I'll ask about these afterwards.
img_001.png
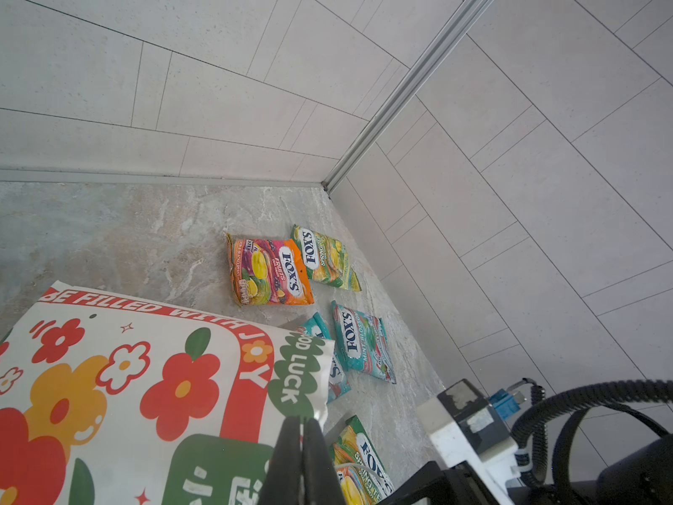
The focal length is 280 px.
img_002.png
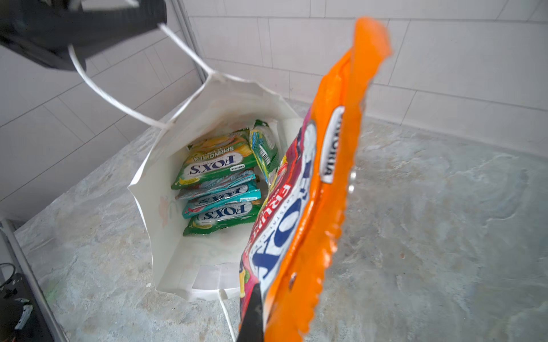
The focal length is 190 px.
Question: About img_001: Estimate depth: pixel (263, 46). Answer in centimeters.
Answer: About 45.0 cm.

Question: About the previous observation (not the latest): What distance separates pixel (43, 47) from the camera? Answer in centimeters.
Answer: About 28.9 cm.

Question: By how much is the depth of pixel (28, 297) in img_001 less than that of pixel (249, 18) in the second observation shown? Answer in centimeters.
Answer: 27.3 cm.

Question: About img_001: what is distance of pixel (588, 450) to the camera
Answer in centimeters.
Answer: About 62.2 cm.

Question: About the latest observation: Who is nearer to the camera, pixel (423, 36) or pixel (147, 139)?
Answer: Pixel (423, 36).

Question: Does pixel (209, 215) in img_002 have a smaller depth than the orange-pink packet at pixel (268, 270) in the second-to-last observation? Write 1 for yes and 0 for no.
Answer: 1

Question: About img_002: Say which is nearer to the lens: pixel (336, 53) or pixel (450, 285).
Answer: Pixel (450, 285).

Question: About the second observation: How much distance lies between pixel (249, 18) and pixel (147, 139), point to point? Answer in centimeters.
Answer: About 45.9 cm.

